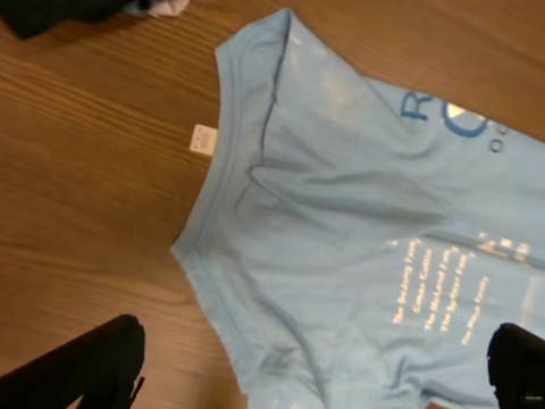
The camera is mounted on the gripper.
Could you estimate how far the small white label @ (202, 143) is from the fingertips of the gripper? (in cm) Something like 30.7 cm.
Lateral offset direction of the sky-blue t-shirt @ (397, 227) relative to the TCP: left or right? The sky-blue t-shirt @ (397, 227)? right.
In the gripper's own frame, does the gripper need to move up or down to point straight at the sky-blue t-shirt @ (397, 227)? You'd move down.
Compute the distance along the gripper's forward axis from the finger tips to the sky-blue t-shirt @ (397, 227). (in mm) 276 mm from the fingertips.
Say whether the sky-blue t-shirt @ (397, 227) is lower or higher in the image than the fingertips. The sky-blue t-shirt @ (397, 227) is higher in the image.
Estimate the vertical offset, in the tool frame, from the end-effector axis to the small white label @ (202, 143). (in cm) It's 3.3 cm down.
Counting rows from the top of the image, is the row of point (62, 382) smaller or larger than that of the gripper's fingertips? The row number is larger for point (62, 382).
